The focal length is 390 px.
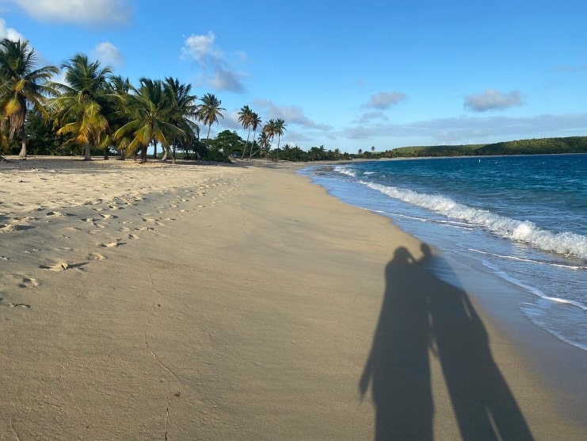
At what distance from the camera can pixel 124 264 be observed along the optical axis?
4633mm

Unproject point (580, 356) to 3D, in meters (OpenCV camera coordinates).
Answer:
(2.72, 1.29, 3.69)

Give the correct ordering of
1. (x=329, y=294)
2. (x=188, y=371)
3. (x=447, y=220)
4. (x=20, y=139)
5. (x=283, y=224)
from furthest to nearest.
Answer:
(x=20, y=139)
(x=447, y=220)
(x=283, y=224)
(x=329, y=294)
(x=188, y=371)

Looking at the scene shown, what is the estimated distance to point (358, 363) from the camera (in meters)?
3.18

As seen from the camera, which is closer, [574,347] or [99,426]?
[99,426]

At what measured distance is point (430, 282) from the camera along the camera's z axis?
18.9 feet

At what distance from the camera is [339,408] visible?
8.41ft

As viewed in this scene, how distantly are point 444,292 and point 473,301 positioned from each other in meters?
0.41

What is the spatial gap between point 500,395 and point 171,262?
390 centimetres

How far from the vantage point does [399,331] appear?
3.94 meters

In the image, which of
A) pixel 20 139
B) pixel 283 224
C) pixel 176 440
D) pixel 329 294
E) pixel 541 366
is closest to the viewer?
pixel 176 440

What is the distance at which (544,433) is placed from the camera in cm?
254

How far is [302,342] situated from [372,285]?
2196mm

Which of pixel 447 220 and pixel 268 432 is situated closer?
pixel 268 432

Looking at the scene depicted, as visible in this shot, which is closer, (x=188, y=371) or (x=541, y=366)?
(x=188, y=371)

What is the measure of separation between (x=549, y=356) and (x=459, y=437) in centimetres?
185

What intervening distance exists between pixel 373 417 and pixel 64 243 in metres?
4.37

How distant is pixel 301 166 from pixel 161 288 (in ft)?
225

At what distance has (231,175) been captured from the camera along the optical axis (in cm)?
2719

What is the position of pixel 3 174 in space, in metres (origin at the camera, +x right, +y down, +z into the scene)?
(-9.92, -1.58, 13.28)

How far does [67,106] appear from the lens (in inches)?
1182

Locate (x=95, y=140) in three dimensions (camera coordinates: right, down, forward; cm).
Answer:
(-1570, -631, 3078)

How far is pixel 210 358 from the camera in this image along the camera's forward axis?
9.64ft
